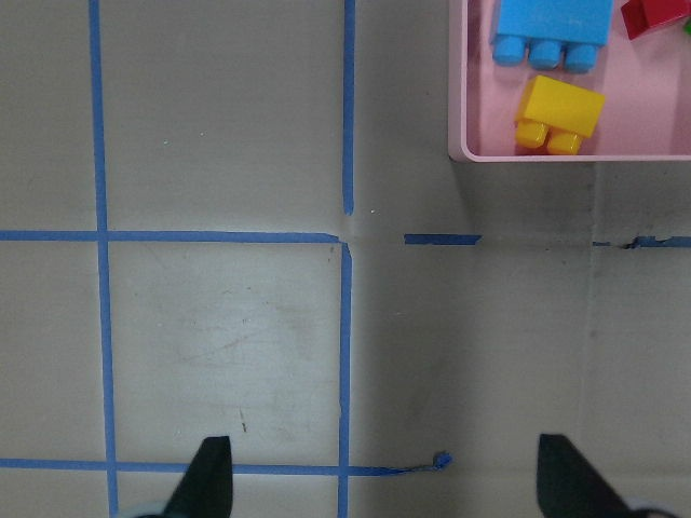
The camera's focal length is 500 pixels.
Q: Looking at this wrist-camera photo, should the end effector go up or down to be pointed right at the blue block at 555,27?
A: Camera frame says up.
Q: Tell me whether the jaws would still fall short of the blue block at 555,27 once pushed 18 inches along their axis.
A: no
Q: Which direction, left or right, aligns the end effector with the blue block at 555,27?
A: Hmm, right.
